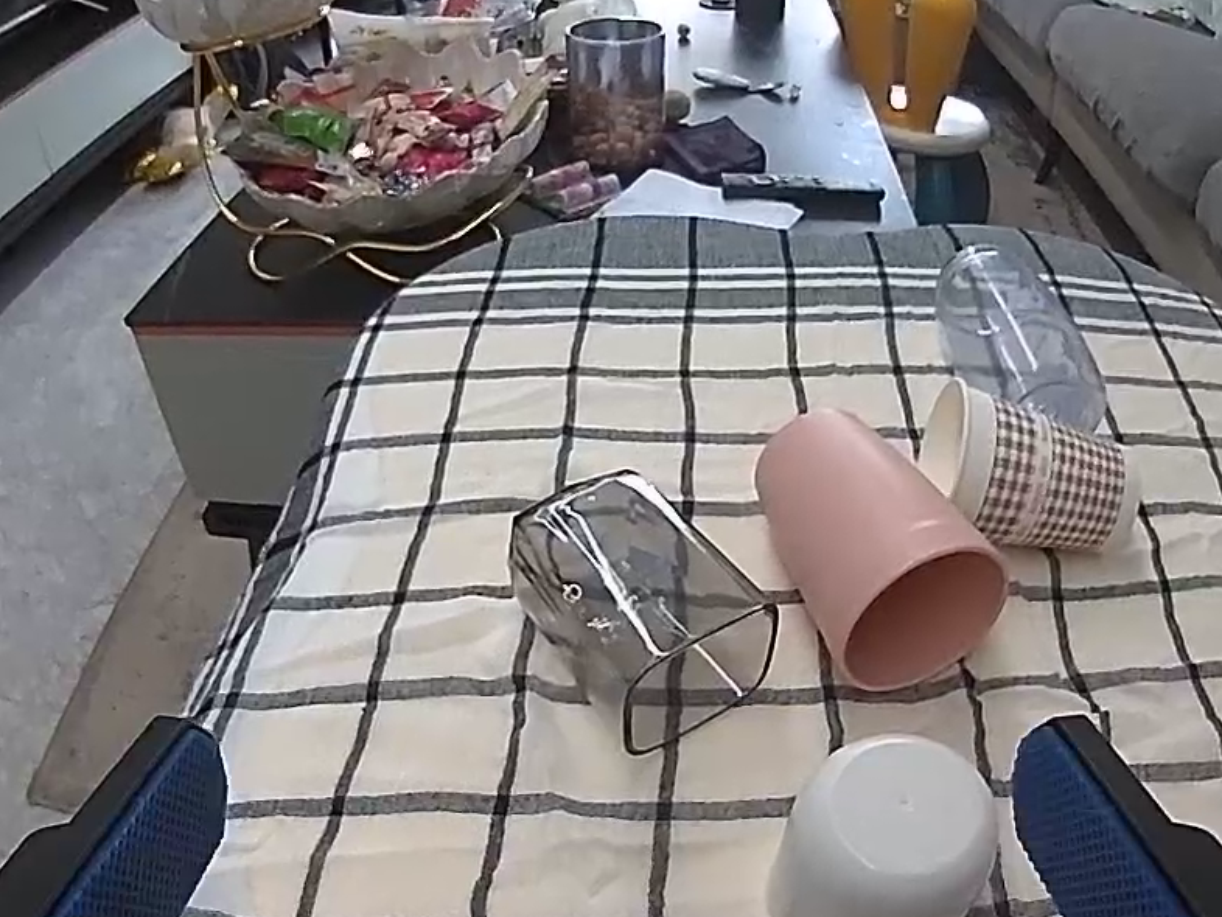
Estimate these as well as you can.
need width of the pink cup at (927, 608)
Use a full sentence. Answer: Measured across, the pink cup at (927, 608) comes to 66 millimetres.
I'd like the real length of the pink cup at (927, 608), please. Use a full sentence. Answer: The actual length of the pink cup at (927, 608) is close to 120 millimetres.
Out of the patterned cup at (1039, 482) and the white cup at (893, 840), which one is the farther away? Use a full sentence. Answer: When the patterned cup at (1039, 482) and the white cup at (893, 840) are compared by camera distance, the farther is the patterned cup.
